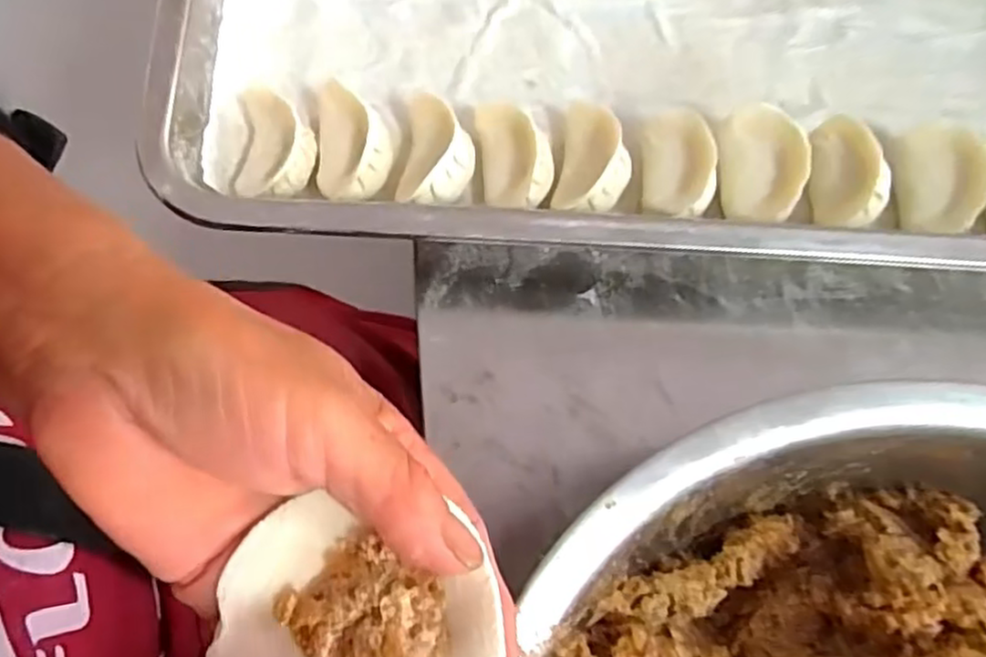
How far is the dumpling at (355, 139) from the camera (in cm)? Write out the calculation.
Edge pixels: (338, 81), (339, 201)
Real span: about 5.3 cm
Span in pixels = sqrt((339 - 338)^2 + (201 - 81)^2) = 120 px
Focal length: about 720 px
Depth = focal length * real span / span in pixels = 720 * 5.3 / 120 = 31.8 cm
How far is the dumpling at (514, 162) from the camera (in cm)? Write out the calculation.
Edge pixels: (507, 103), (523, 208)
Real span: about 4.6 cm
Span in pixels = sqrt((523 - 507)^2 + (208 - 103)^2) = 106 px
Depth = focal length * real span / span in pixels = 720 * 4.6 / 106 = 31.2 cm
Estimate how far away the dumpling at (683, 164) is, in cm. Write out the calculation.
Edge pixels: (678, 110), (678, 217)
Real span: about 4.6 cm
Span in pixels = 217 - 110 = 107 px
Depth = focal length * real span / span in pixels = 720 * 4.6 / 107 = 31.0 cm
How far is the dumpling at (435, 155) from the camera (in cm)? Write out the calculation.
Edge pixels: (433, 94), (433, 203)
Real span: about 4.7 cm
Span in pixels = 203 - 94 = 109 px
Depth = focal length * real span / span in pixels = 720 * 4.7 / 109 = 31.0 cm
